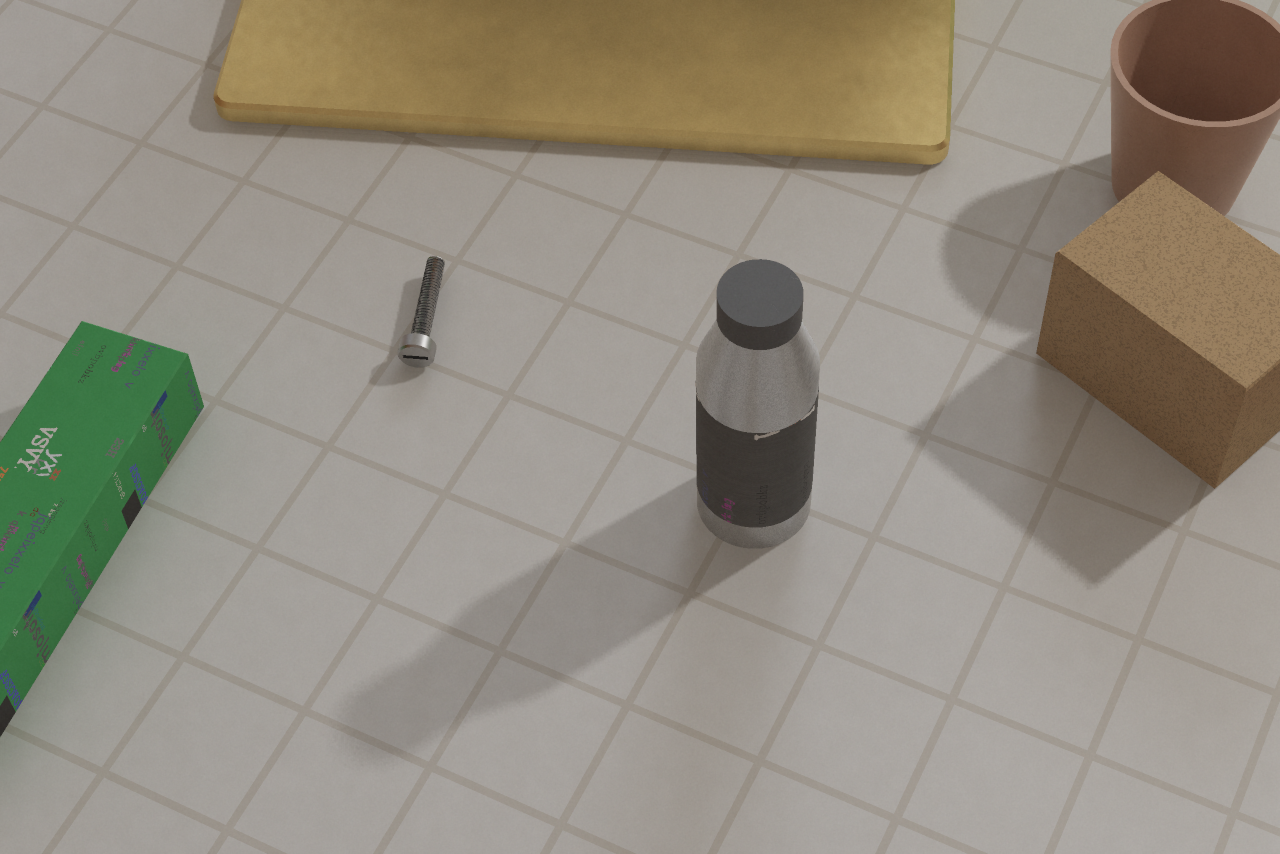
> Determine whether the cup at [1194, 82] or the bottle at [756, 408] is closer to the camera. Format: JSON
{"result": "bottle"}
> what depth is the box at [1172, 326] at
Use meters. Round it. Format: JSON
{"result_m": 0.85}
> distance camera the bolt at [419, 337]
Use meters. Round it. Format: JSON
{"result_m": 0.92}
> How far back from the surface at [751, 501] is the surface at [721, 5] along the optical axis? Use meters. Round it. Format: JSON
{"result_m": 0.18}
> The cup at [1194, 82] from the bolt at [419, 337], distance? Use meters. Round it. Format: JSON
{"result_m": 0.35}
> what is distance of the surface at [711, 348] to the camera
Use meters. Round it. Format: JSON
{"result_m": 0.80}
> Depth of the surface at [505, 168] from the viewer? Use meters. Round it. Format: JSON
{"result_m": 0.99}
